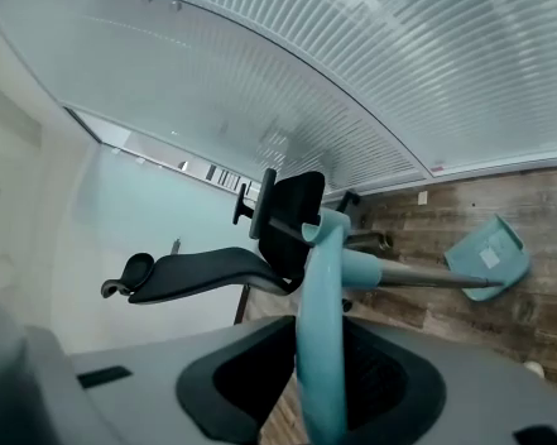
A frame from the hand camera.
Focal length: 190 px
the dustpan at [488, 256] distance from lens: 14.0 inches
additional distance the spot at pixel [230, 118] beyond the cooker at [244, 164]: no cooker visible
the spot at pixel [327, 90] distance from lens: 18.4 inches
